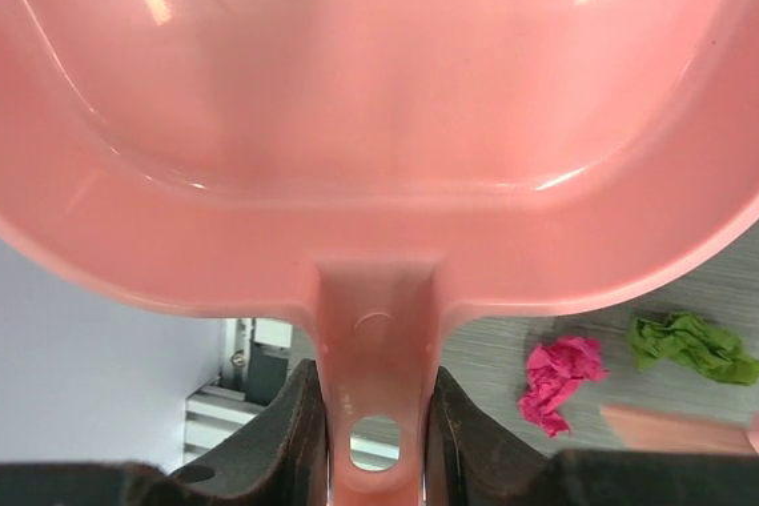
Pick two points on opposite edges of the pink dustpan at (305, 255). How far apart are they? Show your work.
Real size ≈ 11.9 cm
Edges: (28, 255), (710, 255)
Size in pixels = 710 - 28 = 682 px
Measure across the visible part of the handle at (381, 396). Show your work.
Real size ≈ 2.3 cm
Edges: (324, 396), (429, 396)
Size in pixels = 429 - 324 = 105 px
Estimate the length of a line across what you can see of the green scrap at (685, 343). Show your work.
Real size ≈ 7.4 cm
Edges: (627, 334), (748, 354)
Size in pixels = √((748 - 627)² + (354 - 334)²) = 123 px
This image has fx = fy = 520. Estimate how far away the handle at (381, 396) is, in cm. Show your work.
Distance from the camera = focal length × real size / size in pixels = 520 × 2.3 / 105 = 11.4 cm
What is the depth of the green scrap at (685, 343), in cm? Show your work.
Distance from the camera = focal length × real size / size in pixels = 520 × 7.4 / 123 = 31.3 cm
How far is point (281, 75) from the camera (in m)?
0.099
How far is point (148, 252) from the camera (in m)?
0.103
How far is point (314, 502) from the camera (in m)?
0.094
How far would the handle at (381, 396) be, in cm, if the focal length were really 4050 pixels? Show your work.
Distance from the camera = focal length × real size / size in pixels = 4050 × 2.3 / 105 = 88.7 cm
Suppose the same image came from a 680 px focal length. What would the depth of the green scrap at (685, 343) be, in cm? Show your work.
Distance from the camera = focal length × real size / size in pixels = 680 × 7.4 / 123 = 40.9 cm
